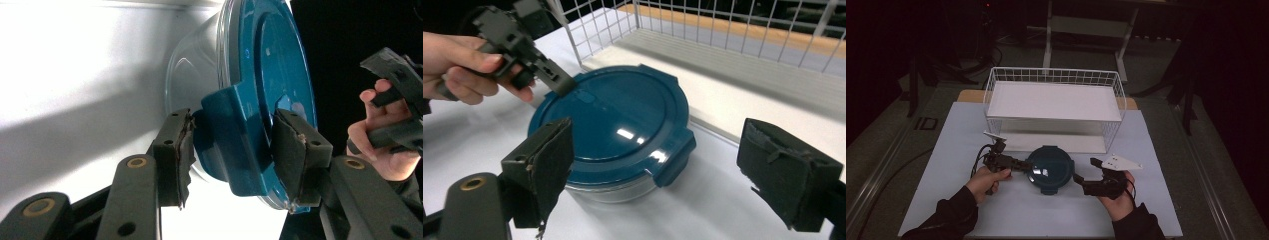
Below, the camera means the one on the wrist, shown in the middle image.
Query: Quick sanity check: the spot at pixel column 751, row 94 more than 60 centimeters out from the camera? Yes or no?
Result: No
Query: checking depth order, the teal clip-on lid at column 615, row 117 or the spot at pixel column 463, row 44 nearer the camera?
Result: teal clip-on lid at column 615, row 117
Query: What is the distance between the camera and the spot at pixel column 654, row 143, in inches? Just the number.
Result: 6.5
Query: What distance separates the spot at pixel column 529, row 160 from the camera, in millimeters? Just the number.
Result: 65
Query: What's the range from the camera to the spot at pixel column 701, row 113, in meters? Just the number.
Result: 0.256
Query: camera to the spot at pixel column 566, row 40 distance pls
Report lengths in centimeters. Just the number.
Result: 48.3
